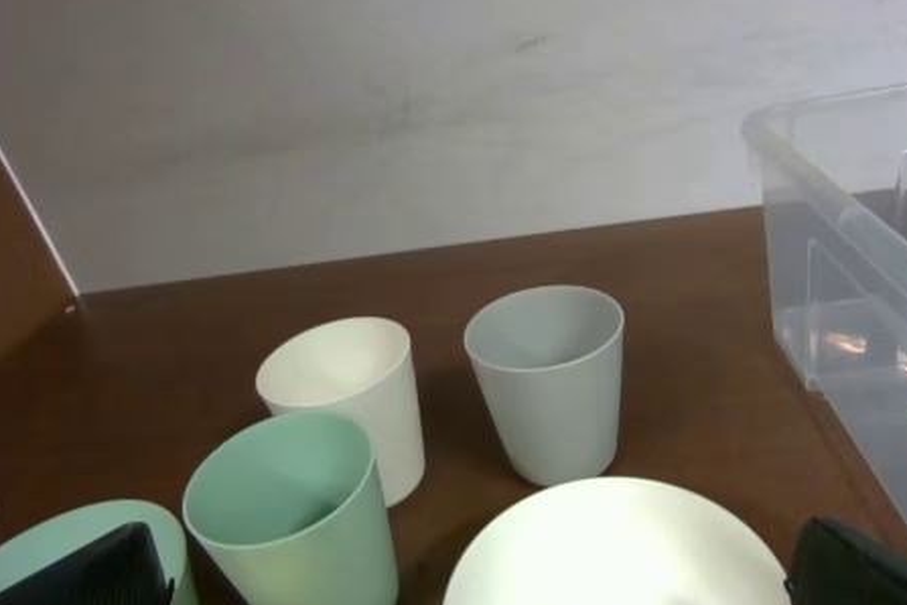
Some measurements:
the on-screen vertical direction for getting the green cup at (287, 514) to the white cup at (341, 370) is up
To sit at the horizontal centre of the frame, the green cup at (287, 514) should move right.
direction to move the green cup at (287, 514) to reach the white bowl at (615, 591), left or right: right
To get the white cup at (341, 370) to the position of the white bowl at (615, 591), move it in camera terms 5.3 inches to the right, 3.4 inches down and 3.6 inches back.
